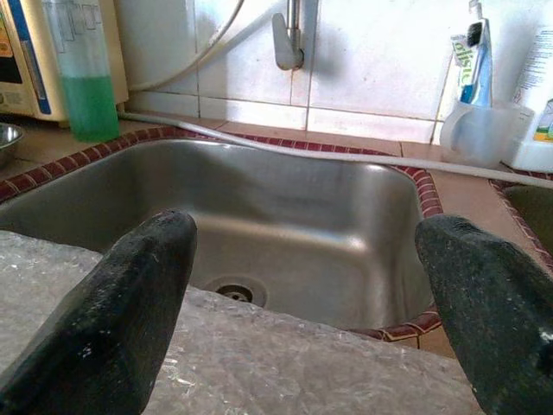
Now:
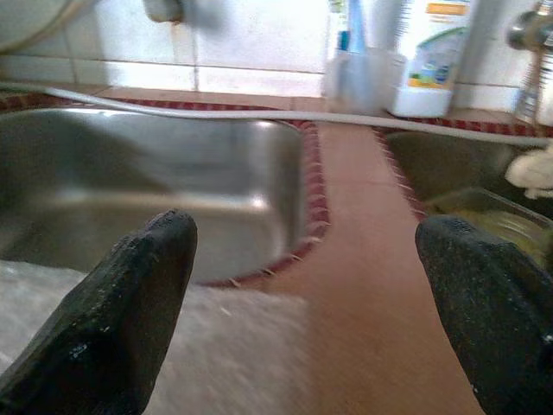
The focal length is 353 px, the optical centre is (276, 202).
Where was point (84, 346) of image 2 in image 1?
on the gripper
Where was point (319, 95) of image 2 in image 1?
[427, 141]
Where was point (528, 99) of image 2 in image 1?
out of view
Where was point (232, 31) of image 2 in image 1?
[347, 78]
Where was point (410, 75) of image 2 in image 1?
[538, 130]
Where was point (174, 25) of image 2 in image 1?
[293, 71]
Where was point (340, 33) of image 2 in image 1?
[465, 86]
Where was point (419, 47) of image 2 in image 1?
[550, 101]
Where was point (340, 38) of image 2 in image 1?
[463, 91]
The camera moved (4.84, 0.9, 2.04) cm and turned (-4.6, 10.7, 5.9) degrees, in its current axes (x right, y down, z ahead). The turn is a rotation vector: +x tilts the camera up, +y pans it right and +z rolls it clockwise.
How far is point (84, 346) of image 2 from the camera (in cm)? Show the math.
Match in image 1: it moves with the camera, so can't triangulate
Estimated depth ≈ 5.5 cm
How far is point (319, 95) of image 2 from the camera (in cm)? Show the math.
Match in image 1: (427, 141)
Lens distortion: small
Corrected for the turn = (427, 141) rotated by (4.6, -10.7, -5.9) degrees = (348, 104)
Disparity in x = 348 - 319 = 29 px
Pixels from centre = 348 - 276 = 72 px
Depth = (focal length × move right - pixels from centre × move ahead) / disparity = (353 × 4.84 - 72 × 2.04) / 29 = (1708.52 - 146.88) / 29 = 1561.64 / 29 = 53.8 cm
